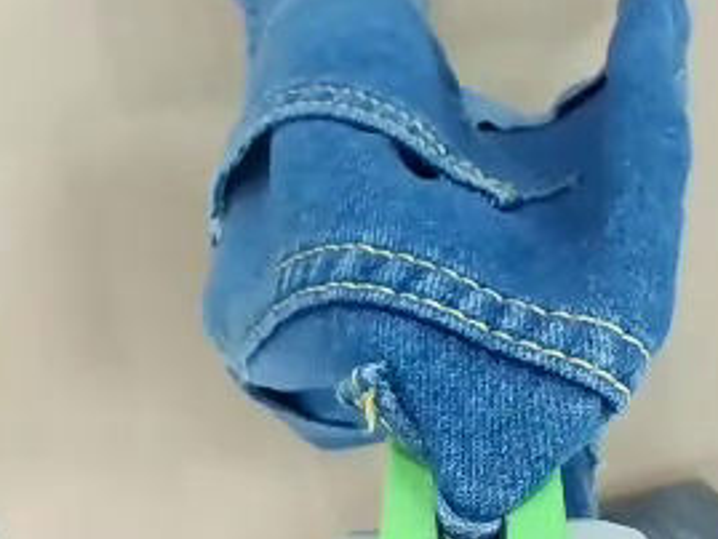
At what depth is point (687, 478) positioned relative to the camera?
596 millimetres

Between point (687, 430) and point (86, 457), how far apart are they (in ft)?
1.239

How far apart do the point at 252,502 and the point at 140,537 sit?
0.078 metres

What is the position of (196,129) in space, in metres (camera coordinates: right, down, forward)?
(-0.094, -0.079, 0.549)

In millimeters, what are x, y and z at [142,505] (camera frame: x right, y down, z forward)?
(-138, 146, 589)

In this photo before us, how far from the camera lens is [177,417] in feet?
1.899

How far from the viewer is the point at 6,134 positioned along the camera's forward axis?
547 mm

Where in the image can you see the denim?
[447, 238]

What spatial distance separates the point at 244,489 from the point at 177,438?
0.168 feet

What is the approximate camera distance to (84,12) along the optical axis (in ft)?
1.758

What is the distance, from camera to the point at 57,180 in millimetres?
552

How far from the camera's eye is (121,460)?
58.3 centimetres

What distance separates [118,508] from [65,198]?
19.2 cm

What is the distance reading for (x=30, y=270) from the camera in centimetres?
56.1

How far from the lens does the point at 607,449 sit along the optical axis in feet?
1.933
